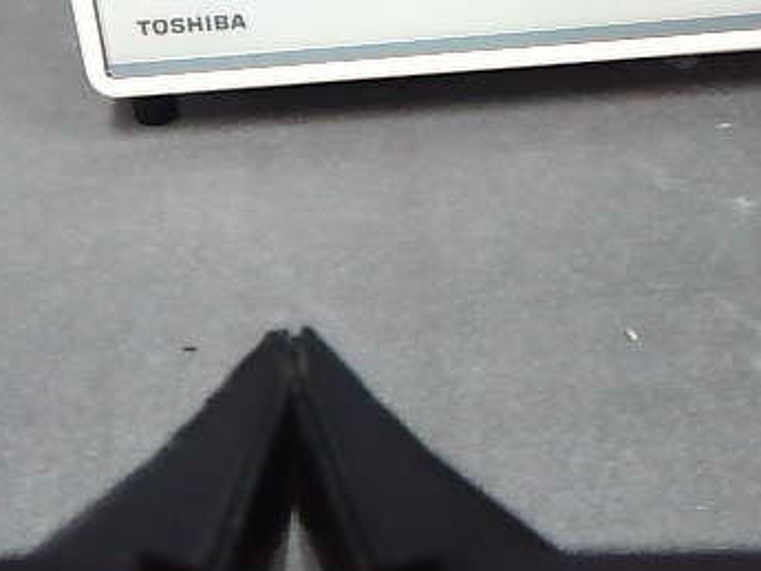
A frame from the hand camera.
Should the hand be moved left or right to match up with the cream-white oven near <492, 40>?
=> right
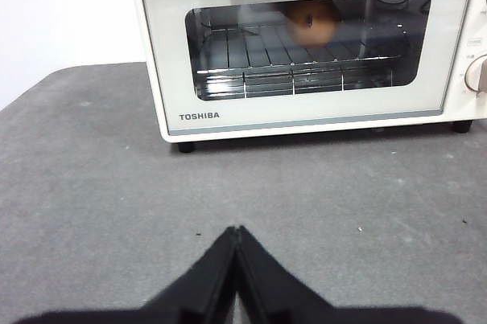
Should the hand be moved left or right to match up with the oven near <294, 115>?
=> right
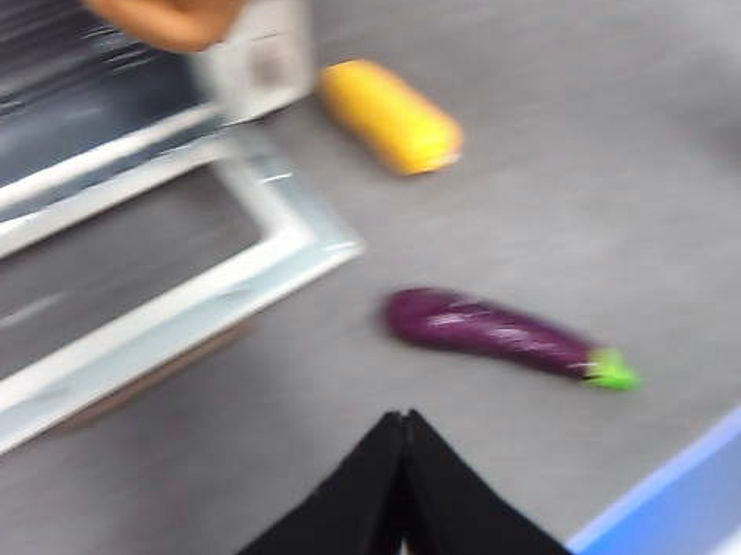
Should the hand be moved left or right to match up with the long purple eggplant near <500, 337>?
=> right
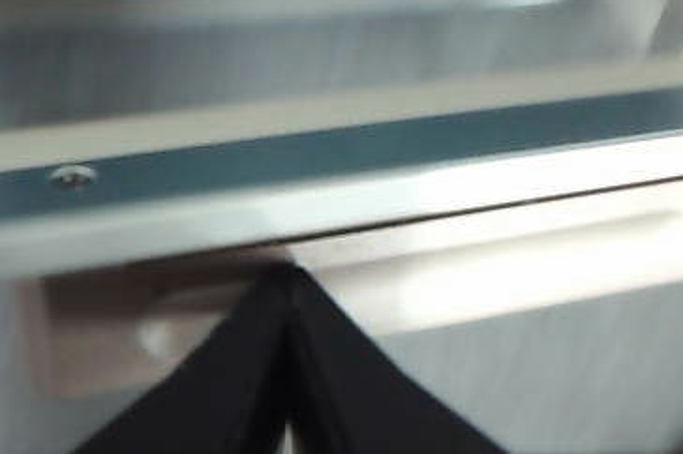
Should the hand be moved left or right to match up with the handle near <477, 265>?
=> right
